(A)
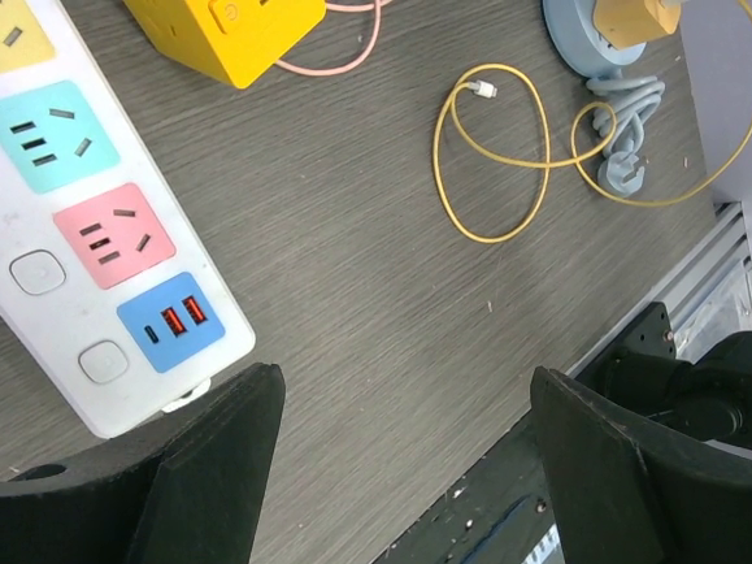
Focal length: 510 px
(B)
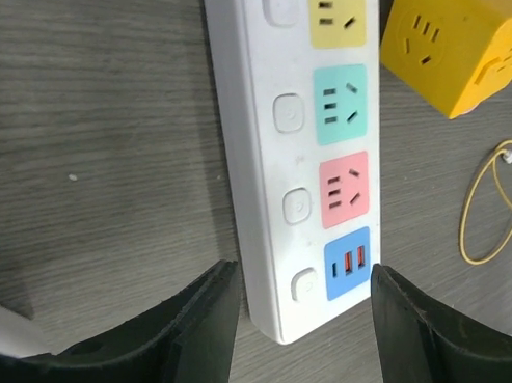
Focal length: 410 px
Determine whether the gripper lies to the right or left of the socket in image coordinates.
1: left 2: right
1: left
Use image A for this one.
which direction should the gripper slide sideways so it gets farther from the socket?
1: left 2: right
2: right
